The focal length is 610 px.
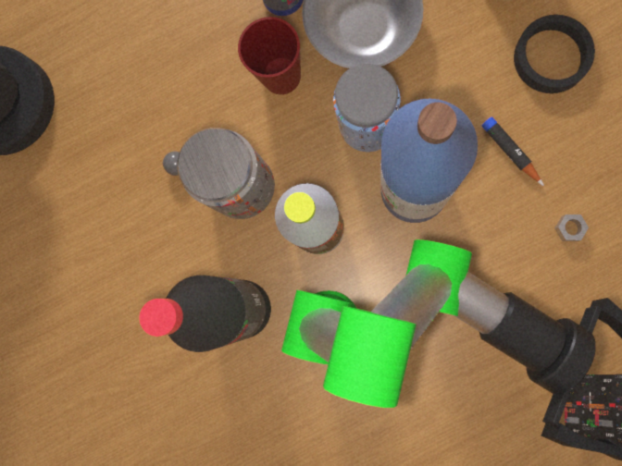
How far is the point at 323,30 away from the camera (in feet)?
2.64

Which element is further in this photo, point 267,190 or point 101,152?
point 101,152

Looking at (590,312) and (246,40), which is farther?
(246,40)

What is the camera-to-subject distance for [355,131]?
0.70 m

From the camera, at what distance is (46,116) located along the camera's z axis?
831 mm

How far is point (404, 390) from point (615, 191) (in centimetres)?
36.7

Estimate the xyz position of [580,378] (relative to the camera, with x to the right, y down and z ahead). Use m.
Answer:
(0.255, 0.138, 0.560)

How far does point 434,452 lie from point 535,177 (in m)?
0.37

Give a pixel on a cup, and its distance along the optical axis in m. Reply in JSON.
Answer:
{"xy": [271, 54], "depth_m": 0.801}

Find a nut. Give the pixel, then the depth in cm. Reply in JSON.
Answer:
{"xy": [578, 222], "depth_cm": 74.3}

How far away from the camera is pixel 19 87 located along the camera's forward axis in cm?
81.8

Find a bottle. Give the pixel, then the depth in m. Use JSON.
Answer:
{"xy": [207, 312], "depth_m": 0.563}

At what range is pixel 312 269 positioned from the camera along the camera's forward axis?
30.92 inches

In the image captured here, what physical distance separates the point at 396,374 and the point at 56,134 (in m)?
0.62

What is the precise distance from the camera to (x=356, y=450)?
75.6 centimetres

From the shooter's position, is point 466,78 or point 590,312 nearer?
point 590,312

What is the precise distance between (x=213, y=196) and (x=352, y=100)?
0.614ft

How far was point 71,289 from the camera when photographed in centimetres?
81.8

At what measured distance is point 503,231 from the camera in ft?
2.50

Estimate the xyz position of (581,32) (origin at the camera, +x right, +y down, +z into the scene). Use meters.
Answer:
(0.344, -0.255, 0.754)
